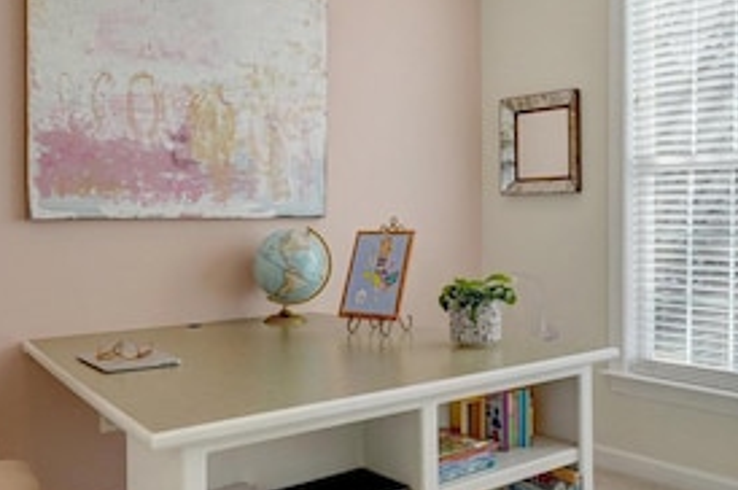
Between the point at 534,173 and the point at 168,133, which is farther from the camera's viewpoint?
the point at 534,173

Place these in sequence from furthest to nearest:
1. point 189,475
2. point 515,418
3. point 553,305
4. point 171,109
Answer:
point 553,305 → point 171,109 → point 515,418 → point 189,475

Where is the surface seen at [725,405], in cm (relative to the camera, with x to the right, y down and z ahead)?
(141, 63, 329)

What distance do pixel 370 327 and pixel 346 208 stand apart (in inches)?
33.8

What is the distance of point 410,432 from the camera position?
2273mm

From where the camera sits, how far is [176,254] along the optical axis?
11.0ft

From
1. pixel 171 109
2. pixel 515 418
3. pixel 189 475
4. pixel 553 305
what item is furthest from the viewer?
pixel 553 305

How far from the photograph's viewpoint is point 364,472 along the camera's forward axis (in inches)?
95.4

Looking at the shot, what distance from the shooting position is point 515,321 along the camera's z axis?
4161mm

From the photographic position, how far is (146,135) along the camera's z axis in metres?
3.24

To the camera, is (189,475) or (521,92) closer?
(189,475)

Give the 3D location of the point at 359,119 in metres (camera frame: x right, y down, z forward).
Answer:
(-0.03, -0.58, 3.90)

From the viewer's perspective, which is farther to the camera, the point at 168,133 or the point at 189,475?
the point at 168,133

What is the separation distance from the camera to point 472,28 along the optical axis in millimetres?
4308

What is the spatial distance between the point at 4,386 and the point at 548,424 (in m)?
1.83

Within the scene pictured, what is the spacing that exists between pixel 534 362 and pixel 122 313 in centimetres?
162

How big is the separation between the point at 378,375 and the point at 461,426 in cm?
56

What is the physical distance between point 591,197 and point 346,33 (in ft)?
4.40

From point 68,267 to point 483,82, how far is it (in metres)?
2.24

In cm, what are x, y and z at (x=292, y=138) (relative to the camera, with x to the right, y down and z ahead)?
(-31, -45, 362)

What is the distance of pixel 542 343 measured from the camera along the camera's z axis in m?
2.73

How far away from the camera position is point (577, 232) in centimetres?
390

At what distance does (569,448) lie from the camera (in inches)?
104
